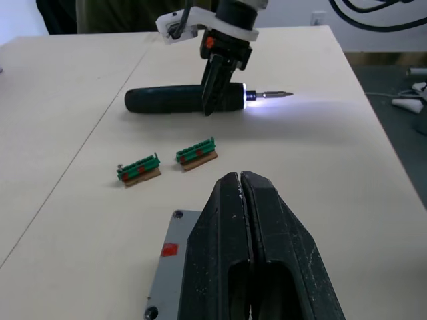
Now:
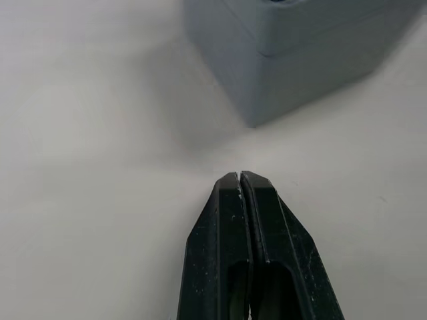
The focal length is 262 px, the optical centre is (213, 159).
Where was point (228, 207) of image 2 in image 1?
on the gripper
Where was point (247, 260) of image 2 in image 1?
on the gripper
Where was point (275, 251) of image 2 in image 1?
on the gripper
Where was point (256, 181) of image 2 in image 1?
on the gripper
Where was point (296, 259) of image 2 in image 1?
on the gripper
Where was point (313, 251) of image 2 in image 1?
on the gripper
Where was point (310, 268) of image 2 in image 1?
on the gripper
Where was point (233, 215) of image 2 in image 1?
on the gripper
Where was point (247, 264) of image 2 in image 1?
on the gripper
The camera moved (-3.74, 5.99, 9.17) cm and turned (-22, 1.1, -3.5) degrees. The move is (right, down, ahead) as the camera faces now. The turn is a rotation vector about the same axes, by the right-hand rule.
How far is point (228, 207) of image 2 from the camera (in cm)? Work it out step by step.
In image 1: it moves with the camera, so can't triangulate
Estimated depth: about 6.8 cm
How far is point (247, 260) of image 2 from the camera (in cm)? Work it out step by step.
In image 1: it moves with the camera, so can't triangulate
Estimated depth: about 5.8 cm
